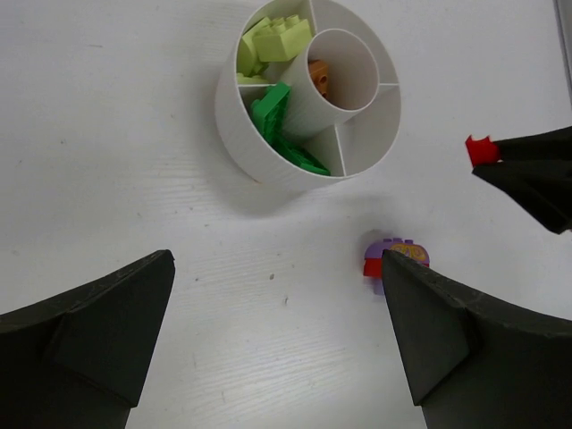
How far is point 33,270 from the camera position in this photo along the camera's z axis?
0.856ft

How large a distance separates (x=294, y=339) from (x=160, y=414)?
13.2cm

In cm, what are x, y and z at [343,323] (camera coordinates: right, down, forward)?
(5.7, 10.9, 36.4)

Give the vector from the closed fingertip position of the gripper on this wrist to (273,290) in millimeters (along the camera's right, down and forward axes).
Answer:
(-8, 52, 187)

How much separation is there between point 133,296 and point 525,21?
0.70 meters

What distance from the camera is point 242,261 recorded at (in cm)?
32.7

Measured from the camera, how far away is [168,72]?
0.32 metres

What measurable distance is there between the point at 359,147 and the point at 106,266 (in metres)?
0.25

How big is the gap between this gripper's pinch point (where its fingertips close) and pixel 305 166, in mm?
134

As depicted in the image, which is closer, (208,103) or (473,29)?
(208,103)

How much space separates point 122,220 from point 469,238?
407mm

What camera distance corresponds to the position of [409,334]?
11.5 cm

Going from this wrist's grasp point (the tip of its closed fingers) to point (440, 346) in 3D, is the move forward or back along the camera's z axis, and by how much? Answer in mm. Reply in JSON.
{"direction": "back", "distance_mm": 57}

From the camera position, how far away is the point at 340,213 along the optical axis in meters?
0.38

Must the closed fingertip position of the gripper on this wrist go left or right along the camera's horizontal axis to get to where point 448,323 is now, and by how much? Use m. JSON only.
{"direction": "right", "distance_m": 0.046}

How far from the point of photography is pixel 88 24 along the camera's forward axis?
293mm

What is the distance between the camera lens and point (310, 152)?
0.30m

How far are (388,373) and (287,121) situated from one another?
0.29 meters

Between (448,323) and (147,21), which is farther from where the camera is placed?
(147,21)

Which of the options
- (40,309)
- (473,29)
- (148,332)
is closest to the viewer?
(40,309)

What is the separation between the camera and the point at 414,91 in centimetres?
43.7

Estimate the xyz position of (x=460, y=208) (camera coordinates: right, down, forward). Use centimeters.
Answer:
(22.2, -1.4, 44.9)

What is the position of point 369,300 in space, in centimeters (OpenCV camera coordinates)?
(8.8, 8.8, 37.9)

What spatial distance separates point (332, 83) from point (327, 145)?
5.8cm

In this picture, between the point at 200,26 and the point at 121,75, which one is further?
the point at 200,26

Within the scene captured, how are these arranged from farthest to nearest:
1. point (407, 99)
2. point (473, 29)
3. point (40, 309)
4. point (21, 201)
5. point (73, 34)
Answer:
point (473, 29), point (407, 99), point (73, 34), point (21, 201), point (40, 309)

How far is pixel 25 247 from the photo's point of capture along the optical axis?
26.0 centimetres
